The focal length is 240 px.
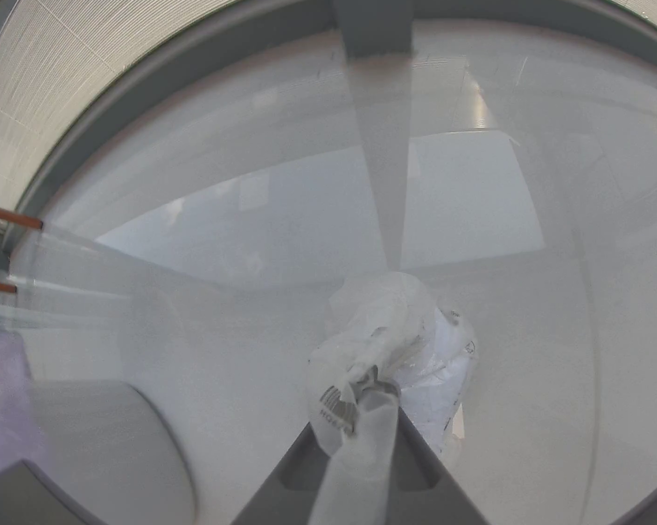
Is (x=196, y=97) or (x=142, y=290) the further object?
(x=196, y=97)

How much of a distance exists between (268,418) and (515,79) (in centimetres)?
36.4

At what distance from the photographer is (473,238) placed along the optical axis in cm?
14.3

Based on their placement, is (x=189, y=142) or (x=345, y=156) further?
(x=189, y=142)

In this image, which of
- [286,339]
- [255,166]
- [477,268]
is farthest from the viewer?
[255,166]

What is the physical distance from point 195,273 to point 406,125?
217 millimetres

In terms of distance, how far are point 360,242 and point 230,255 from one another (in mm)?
106

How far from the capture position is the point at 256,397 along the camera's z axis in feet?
0.53

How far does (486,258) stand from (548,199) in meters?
0.07

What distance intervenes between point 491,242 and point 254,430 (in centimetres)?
21.6

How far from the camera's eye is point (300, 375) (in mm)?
156

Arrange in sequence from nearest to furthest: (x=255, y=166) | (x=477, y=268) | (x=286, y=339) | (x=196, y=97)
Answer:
(x=477, y=268), (x=286, y=339), (x=255, y=166), (x=196, y=97)

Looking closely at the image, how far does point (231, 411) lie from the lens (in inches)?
6.45

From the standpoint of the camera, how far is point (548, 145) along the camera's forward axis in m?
0.14

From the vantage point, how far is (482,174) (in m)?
0.15

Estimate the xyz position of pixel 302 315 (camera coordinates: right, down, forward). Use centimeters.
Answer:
(-1.8, 3.6, 16.5)

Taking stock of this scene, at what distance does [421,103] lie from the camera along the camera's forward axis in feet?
0.59

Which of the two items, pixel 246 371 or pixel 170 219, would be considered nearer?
pixel 246 371

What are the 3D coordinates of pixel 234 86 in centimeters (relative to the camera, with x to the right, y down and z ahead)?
(-11.7, -21.1, 25.0)

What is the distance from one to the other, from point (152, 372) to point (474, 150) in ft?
1.12

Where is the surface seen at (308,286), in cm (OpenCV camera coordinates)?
(-1.4, 1.6, 16.8)

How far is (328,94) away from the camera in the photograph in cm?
20.8

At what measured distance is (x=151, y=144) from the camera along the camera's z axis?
0.889 feet
